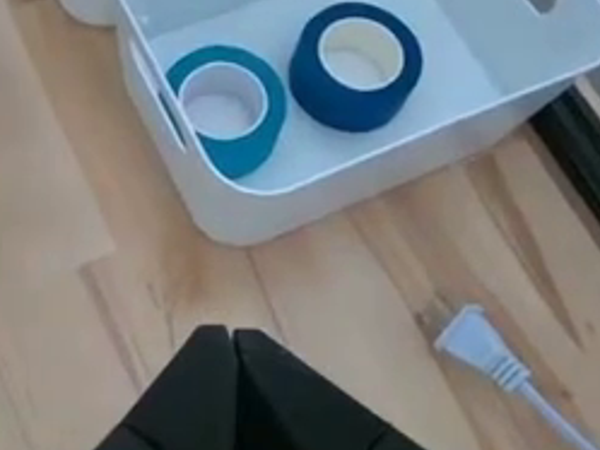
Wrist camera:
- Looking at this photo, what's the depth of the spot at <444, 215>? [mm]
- 405 mm
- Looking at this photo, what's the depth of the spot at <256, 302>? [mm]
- 366 mm
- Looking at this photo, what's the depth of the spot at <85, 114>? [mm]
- 384 mm
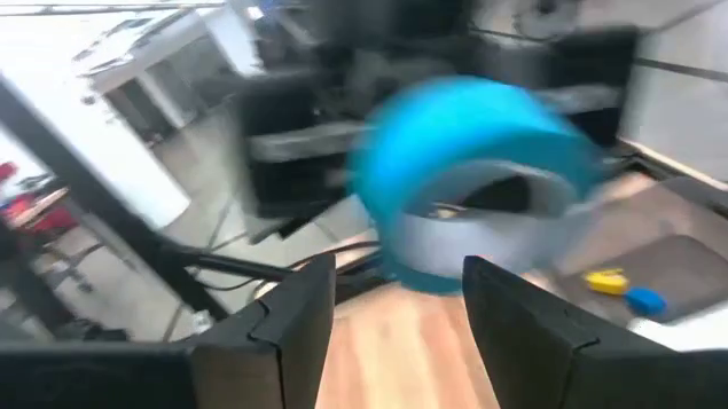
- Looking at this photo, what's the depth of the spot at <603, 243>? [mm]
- 465 mm
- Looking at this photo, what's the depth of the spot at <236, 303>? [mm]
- 685 mm
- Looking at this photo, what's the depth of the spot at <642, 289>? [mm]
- 398 mm
